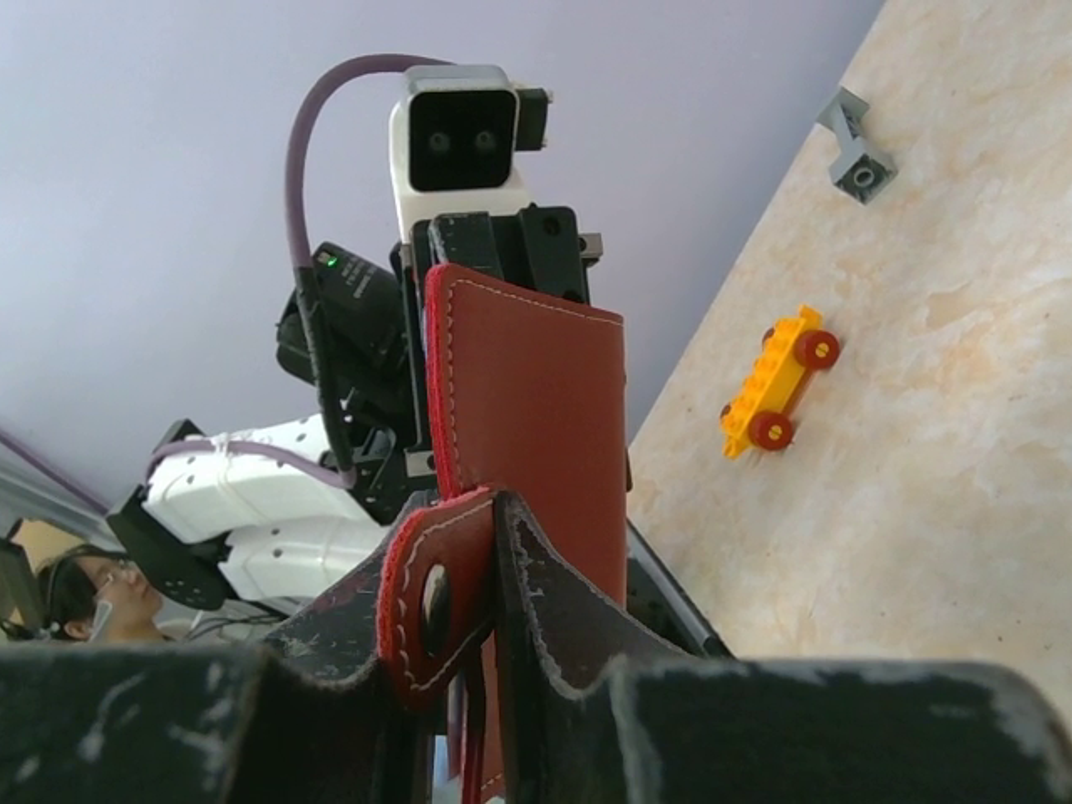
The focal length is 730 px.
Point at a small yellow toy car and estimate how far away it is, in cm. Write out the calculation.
Location: (799, 344)
Edges: (740, 454), (820, 313)
Apparent size = √((820 - 740)² + (454 - 313)²) = 162 px
Physical size ≈ 11.5 cm
Depth = focal length × physical size / apparent size = 730 × 11.5 / 162 = 51.8 cm
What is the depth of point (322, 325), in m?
0.342
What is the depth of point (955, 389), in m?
0.382
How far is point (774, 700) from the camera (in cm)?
3.2
